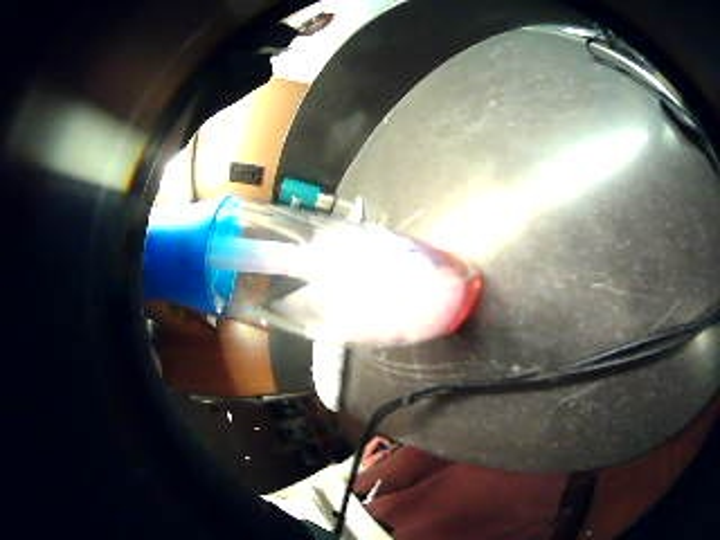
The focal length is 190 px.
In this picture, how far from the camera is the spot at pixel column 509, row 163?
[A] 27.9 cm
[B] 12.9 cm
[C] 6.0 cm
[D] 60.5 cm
[B] 12.9 cm
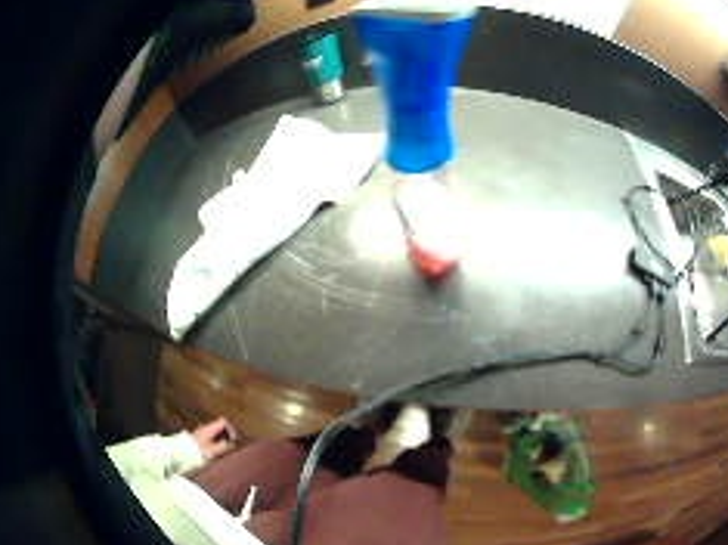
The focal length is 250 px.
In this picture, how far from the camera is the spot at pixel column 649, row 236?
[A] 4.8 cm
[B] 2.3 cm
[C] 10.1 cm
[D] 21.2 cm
[D] 21.2 cm
